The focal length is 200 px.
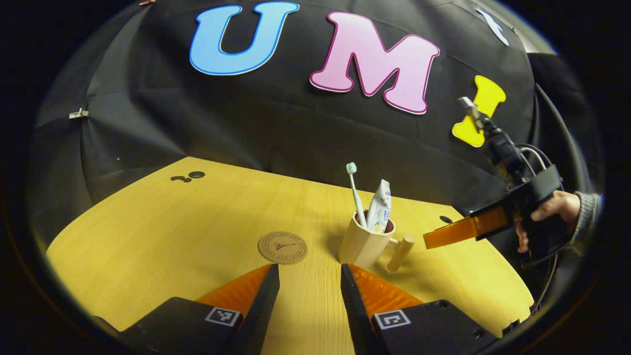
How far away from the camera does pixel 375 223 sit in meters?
0.290

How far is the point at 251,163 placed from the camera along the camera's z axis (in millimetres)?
618

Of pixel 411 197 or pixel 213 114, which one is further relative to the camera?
pixel 411 197

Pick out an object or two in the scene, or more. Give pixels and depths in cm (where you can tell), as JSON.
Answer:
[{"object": "beige cup", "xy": [364, 243], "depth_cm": 28.3}, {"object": "white toothpaste tube", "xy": [380, 206], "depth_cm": 29.0}, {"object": "round brown coaster", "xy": [283, 247], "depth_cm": 33.1}, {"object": "pale toothbrush", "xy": [353, 192]}, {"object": "wooden desktop", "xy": [158, 231], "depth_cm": 26.0}]

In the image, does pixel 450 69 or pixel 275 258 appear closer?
pixel 275 258

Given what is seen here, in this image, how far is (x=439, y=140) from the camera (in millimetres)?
531

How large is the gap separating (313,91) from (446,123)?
17.06 inches

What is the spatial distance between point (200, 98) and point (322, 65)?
39.1 cm

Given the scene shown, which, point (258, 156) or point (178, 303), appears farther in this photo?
point (258, 156)

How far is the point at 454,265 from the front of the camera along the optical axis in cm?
32.9

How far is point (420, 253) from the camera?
14.66 inches

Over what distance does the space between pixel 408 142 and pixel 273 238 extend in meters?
0.492

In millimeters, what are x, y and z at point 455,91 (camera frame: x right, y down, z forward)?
(455, -321, 443)

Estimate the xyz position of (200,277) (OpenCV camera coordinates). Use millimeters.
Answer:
(-170, 166, 209)

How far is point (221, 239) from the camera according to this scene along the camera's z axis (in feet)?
1.005

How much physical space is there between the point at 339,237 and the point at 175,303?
1.192ft

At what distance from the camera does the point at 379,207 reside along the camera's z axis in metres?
0.290

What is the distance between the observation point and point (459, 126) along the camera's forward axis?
49.8 centimetres
